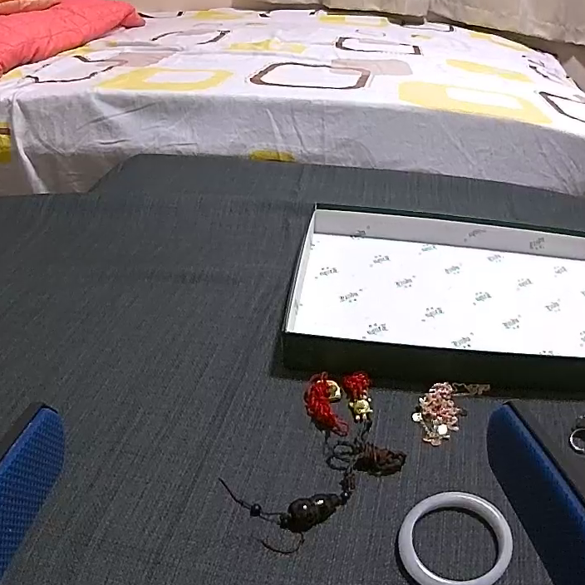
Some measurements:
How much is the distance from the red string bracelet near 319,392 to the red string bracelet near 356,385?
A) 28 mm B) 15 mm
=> A
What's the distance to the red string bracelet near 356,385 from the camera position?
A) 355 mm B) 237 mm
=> A
